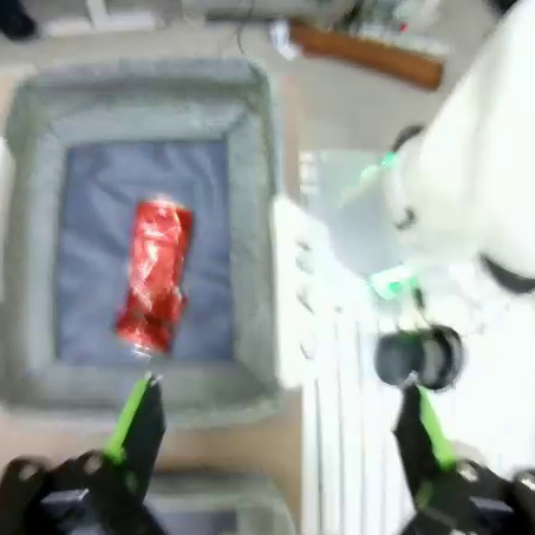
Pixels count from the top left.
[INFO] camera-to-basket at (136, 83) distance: 13 in
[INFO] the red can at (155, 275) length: 5 in
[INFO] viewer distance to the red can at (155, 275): 13 in
